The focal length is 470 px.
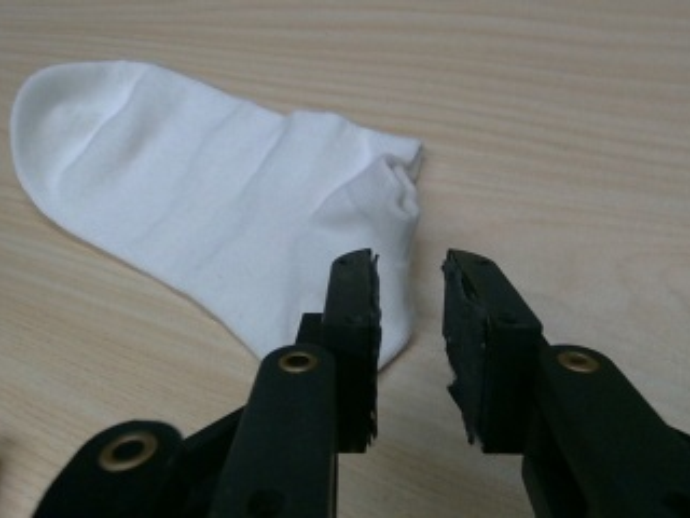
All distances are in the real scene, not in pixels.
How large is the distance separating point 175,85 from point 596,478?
0.204 meters

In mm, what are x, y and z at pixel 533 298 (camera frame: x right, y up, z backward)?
(56, -12, -135)

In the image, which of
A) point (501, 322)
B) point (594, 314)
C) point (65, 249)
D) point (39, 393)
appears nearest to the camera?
point (501, 322)

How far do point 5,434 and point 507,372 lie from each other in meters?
0.152

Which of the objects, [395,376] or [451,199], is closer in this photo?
[395,376]

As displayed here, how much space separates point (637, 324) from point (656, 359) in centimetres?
1.0

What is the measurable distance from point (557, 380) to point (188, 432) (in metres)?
0.105

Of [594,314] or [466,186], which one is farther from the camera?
[466,186]

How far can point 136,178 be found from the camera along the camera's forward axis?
0.186m

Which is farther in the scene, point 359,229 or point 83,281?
point 83,281

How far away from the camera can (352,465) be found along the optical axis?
0.402ft

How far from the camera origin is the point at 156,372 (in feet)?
0.481

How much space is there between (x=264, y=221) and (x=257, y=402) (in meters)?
0.107

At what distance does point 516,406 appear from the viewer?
0.075 meters

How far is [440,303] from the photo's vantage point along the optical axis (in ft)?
0.429

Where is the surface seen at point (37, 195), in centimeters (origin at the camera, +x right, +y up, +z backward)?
(-12.3, 2.6, -19.3)

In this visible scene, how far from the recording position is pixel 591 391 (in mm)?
63

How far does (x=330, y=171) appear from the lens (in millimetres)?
164

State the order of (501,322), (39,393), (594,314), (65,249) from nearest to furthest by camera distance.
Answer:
(501,322)
(594,314)
(39,393)
(65,249)

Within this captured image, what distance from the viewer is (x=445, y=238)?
0.151m

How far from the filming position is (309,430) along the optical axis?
5.7 cm

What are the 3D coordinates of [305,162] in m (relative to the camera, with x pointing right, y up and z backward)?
(-0.014, 0.034, -0.168)

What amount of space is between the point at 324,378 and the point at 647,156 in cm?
14.5
